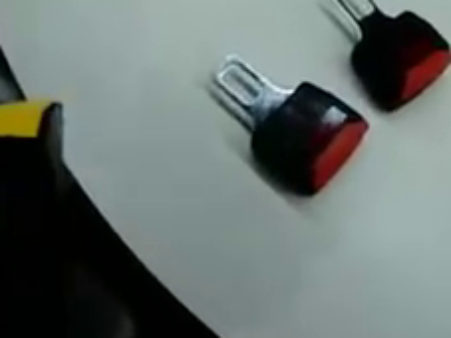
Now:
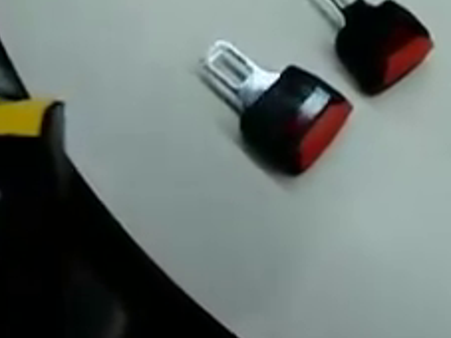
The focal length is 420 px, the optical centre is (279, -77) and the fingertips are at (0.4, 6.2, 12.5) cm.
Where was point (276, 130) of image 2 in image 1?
[289, 148]
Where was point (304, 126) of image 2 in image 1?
[319, 144]
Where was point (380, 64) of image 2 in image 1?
[398, 79]
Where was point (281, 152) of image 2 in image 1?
[294, 171]
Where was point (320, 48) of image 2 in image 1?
[335, 62]
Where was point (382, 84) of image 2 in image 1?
[399, 100]
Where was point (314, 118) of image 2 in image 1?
[329, 136]
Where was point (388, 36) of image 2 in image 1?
[407, 50]
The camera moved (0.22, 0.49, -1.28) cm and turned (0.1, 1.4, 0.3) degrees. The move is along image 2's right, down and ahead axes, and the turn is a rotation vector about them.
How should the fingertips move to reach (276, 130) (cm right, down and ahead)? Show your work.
In image 1: (289, 148)
Lens distortion: too large to triangulate
Depth ≈ 19.7 cm
Right of the camera ≈ -0.1 cm
Down from the camera ≈ 10.6 cm
Offset = (right, down, depth) - fingertips = (-0.1, 10.6, 19.7) - (0.4, 6.2, 12.5) = (-0.5, 4.4, 7.2) cm
If I closed now, would that point be between the fingertips? no
